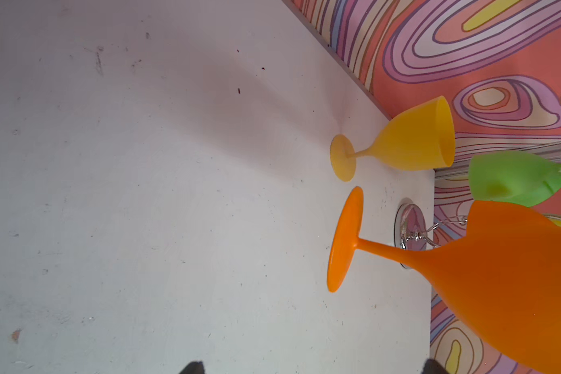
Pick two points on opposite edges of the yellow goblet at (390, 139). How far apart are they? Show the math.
Real size: about 18.4 cm
Endpoints: (330, 150), (454, 129)
Apparent size = sqrt((454 - 330)^2 + (150 - 129)^2) = 126 px
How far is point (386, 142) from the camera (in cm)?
38.2
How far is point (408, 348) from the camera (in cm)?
63.5
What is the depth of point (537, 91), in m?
0.543
